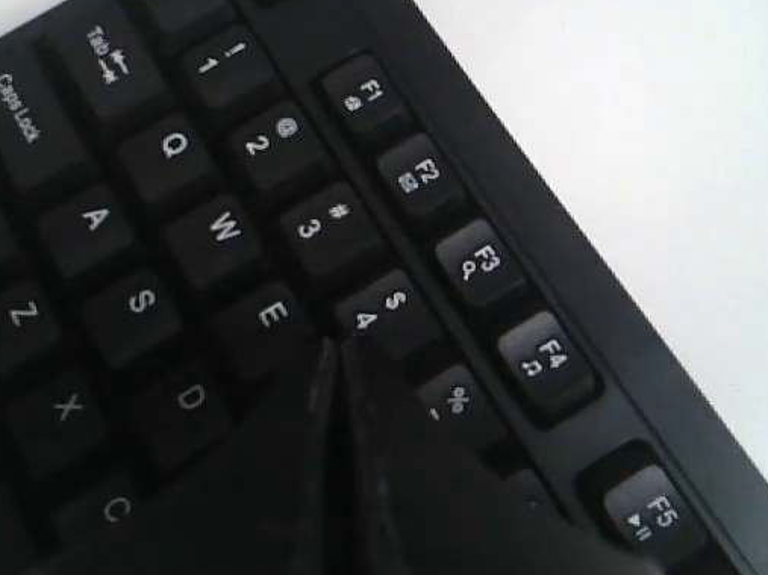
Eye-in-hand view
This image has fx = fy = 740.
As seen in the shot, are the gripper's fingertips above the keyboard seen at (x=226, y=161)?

no

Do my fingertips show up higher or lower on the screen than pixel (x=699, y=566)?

higher

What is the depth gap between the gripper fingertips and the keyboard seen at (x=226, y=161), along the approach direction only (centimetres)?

3.6 centimetres

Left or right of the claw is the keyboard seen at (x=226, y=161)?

left

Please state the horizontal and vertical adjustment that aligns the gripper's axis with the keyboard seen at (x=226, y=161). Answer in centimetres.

left: 2.0 centimetres and up: 3.5 centimetres

